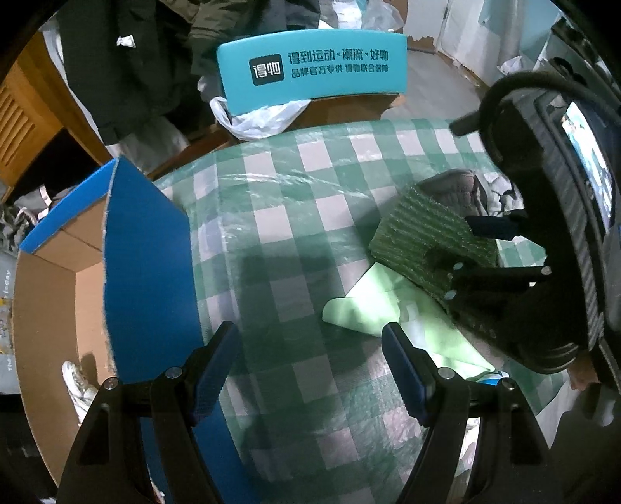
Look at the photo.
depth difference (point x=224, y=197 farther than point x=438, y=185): 0.04 m
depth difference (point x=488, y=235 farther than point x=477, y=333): 0.06 m
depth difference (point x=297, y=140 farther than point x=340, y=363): 0.06 m
